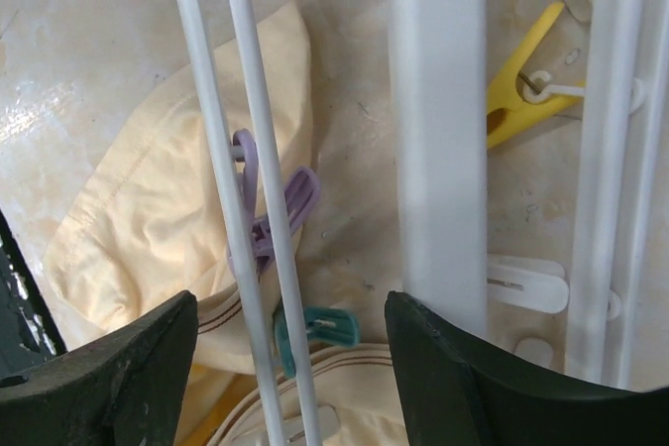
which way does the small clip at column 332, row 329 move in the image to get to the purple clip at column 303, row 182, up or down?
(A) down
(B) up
(B)
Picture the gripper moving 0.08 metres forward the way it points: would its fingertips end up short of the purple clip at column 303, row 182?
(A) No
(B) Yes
(A)
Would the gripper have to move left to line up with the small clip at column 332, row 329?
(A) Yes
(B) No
(B)
